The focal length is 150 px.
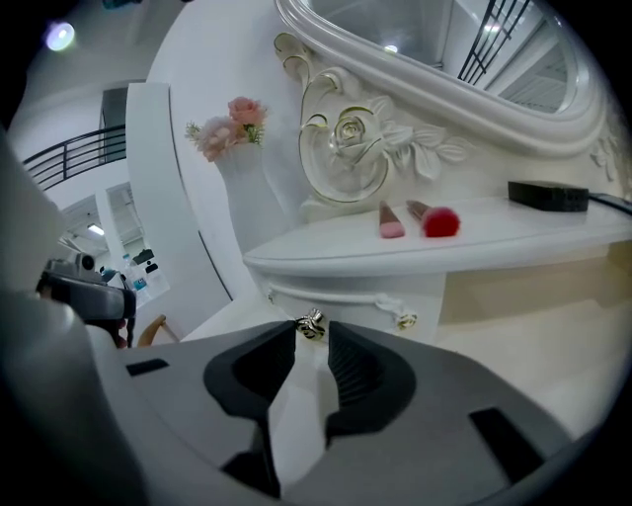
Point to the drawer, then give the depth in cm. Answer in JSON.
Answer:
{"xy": [365, 305], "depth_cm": 10.2}

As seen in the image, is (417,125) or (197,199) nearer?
(417,125)

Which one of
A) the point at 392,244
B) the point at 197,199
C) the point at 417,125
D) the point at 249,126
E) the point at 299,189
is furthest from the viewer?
the point at 197,199

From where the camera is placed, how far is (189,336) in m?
0.177

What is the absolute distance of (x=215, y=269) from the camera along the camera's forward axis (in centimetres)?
71.3

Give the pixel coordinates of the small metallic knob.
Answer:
[311,323]

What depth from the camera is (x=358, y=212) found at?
0.629 feet

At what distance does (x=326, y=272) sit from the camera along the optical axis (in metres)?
0.087

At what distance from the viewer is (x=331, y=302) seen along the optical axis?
10.8cm

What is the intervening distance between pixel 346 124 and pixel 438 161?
11.1cm

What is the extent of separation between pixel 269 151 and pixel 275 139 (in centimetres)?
2.6

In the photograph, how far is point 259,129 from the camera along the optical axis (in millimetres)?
174

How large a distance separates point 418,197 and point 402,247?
12.2cm

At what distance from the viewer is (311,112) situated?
0.162 metres

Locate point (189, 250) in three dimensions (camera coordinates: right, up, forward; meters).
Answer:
(-0.617, -0.007, 0.598)

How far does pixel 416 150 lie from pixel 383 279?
0.505ft

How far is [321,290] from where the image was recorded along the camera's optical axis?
114mm

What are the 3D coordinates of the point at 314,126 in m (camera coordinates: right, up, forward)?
(-0.002, 0.165, 0.167)

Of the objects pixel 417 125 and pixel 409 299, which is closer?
pixel 409 299
